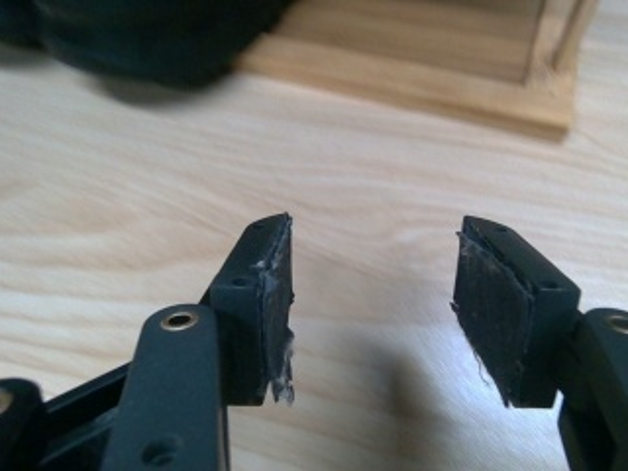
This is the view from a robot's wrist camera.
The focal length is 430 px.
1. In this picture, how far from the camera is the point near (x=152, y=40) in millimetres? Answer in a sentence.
Along the camera's viewing axis, the point near (x=152, y=40) is 187 millimeters out.
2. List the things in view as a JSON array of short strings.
["black robot gripper fingers", "light wood-grain surface", "wooden frame-like object", "blurry dark object"]
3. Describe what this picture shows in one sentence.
A black two-finger gripper with worn, frayed pads is over a light wood-grain surface, with a blurry dark object and part of a wooden frame-like item in the background.
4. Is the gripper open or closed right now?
The gripper is open.
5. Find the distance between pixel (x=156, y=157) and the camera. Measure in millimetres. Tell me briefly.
Looking through the camera, pixel (x=156, y=157) is about 183 millimeters away.
